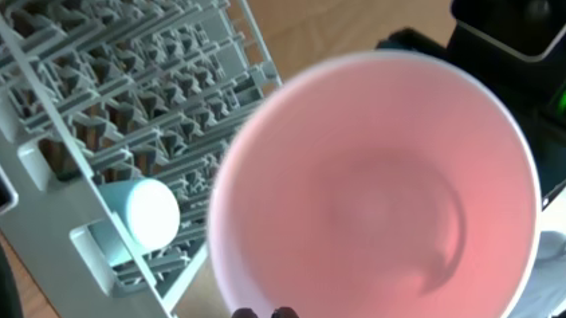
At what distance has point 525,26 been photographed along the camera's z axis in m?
0.168

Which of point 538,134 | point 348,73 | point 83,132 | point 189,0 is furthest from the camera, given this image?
point 189,0

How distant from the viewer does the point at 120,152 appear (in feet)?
1.155

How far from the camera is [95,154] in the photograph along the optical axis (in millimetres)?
383

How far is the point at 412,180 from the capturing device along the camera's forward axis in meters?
0.132

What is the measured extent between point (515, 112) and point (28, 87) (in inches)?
11.57

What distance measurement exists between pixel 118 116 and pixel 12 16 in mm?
138

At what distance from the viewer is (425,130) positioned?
0.123 m

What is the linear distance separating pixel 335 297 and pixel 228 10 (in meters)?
0.662

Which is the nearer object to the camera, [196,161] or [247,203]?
[247,203]

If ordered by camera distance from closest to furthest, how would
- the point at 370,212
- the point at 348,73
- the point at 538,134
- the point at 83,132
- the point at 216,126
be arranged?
the point at 348,73 < the point at 370,212 < the point at 538,134 < the point at 83,132 < the point at 216,126

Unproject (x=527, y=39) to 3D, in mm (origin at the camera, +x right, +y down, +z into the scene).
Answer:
(93, -45, 170)

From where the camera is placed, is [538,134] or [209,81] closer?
[538,134]

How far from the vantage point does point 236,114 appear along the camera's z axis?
717 mm

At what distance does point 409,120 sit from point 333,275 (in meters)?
0.051

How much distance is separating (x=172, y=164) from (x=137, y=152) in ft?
0.167

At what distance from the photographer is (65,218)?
311 mm

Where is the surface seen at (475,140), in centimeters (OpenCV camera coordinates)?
(5.1, -0.5, 11.8)

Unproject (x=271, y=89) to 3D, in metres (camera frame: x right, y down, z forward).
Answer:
(-0.021, -0.119, 0.750)

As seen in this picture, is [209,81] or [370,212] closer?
[370,212]

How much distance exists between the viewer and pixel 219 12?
27.98 inches

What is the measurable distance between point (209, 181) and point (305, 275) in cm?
48.1

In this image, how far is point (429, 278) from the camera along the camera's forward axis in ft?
0.441
